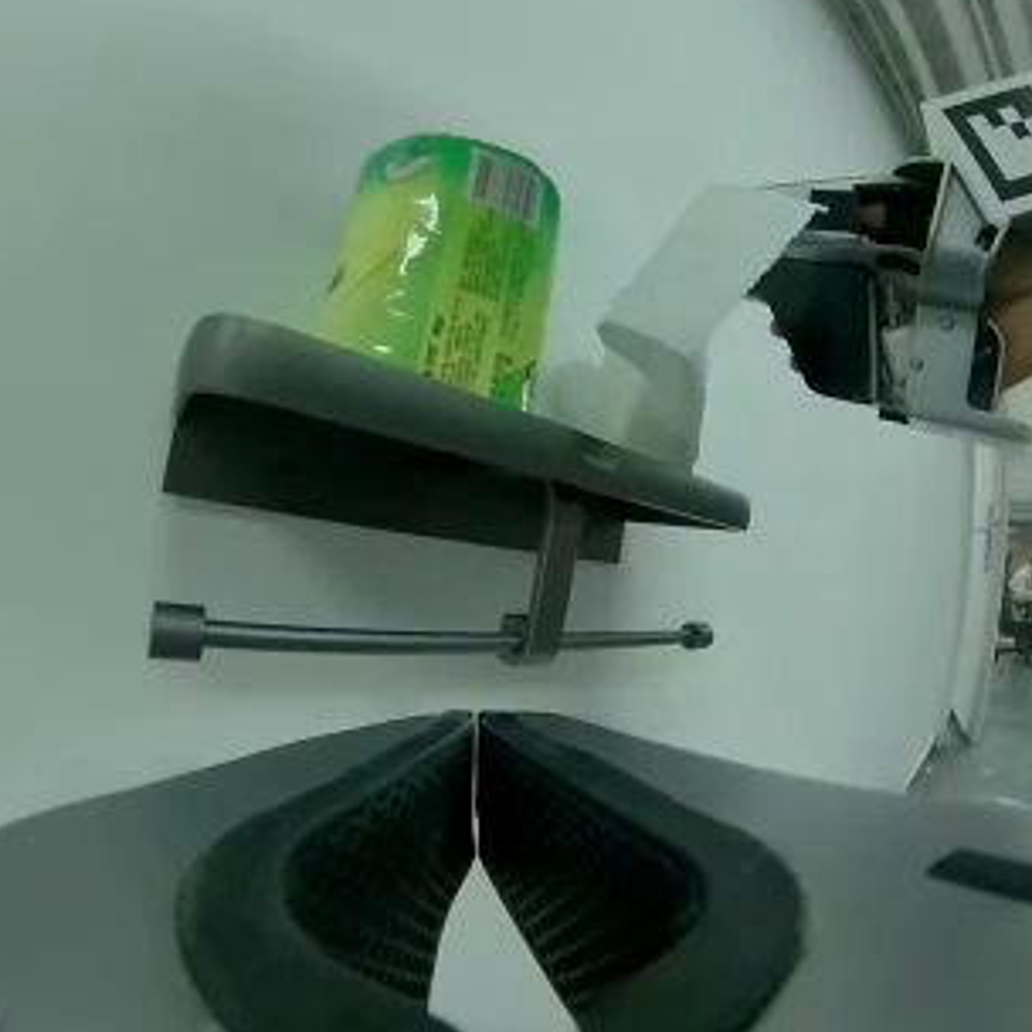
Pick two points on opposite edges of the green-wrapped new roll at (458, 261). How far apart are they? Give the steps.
Physical size ≈ 8.0 cm
Edge pixels: (347, 226), (551, 291)
Size in pixels = √((551 - 347)² + (291 - 226)²) = 214 px
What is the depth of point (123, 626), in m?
0.180
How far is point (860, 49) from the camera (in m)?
1.140
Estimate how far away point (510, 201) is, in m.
0.175
